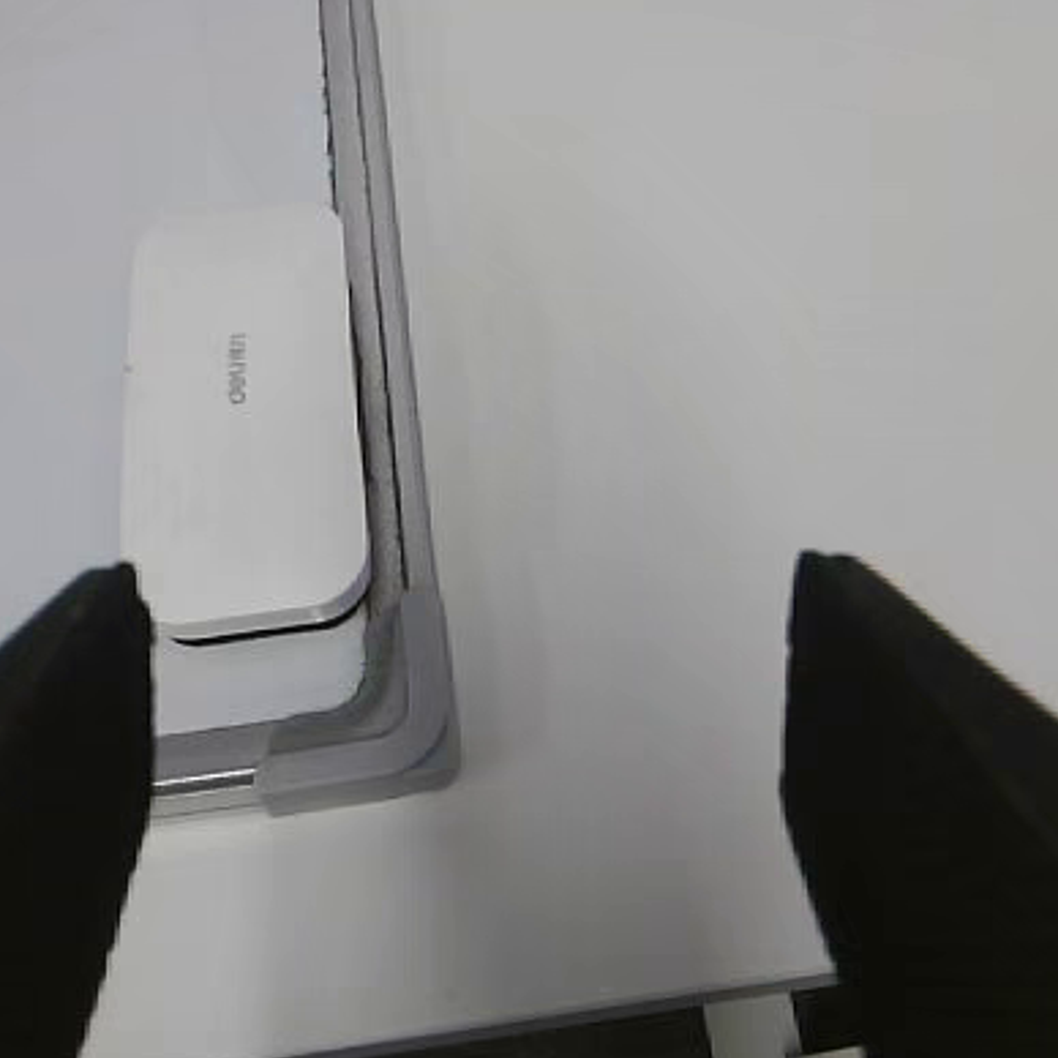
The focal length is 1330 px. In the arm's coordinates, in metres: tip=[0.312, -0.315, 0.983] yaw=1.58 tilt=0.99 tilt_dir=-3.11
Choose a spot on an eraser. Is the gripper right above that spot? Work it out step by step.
Eraser: at (244, 424)
Where the gripper would land: (483, 987)
Gap right in the image: about -0.063 m
Gap up in the image: about 0.142 m
Image right, in the arm's axes = (cos(yaw), sin(yaw)) = (cos(1.58), sin(1.58)) = (-0.009, 1.000)
Image up, in the arm's axes = (-sin(yaw), cos(yaw)) = (-1.000, -0.009)
Move = gap right * image right + gap up * image up = -0.063 * (-0.009, 1.000) + 0.142 * (-1.000, -0.009) = (-0.141, -0.064) m
New position = tip + move = (0.312, -0.315) + (-0.141, -0.064) = (0.171, -0.379) m
Length of the move = sqrt((-0.141)^2 + (-0.064)^2) = 0.155 m
Lined up (within 0.02 m)? 0.155 >= 0.02, so no
